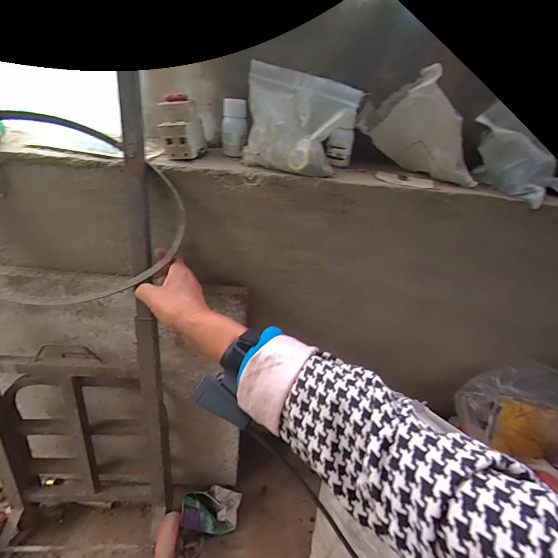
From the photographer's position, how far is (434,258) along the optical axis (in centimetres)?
50.9

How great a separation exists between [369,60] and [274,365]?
16.69 inches

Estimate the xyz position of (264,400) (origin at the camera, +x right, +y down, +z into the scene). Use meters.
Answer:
(-0.013, 0.113, 0.285)

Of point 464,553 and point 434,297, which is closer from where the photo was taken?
point 464,553

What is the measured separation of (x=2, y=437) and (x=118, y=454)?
0.202 metres

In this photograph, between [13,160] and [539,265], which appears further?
[539,265]

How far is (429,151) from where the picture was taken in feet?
1.432

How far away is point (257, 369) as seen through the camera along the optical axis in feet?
0.951

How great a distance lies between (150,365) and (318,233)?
0.319 metres

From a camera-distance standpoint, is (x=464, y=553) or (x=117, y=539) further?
(x=117, y=539)

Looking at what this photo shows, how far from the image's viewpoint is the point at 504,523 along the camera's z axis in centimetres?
16.3

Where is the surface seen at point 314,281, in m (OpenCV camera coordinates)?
(0.058, 0.005, 0.494)

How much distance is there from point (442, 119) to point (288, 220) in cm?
24.2

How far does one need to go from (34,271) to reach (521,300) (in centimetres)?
87.9

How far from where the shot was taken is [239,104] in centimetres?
43.3

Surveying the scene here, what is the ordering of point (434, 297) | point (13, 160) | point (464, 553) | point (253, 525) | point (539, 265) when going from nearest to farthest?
point (464, 553) → point (13, 160) → point (539, 265) → point (434, 297) → point (253, 525)

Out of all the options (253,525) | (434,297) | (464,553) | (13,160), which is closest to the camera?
(464,553)

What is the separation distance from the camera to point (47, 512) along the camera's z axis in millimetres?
609

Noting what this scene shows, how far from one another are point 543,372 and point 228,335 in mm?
619

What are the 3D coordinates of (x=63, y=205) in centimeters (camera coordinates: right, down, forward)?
(-29.4, -10.0, 41.8)

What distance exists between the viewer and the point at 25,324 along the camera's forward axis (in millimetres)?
491

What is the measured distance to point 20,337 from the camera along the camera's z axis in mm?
506

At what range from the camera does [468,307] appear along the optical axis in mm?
541
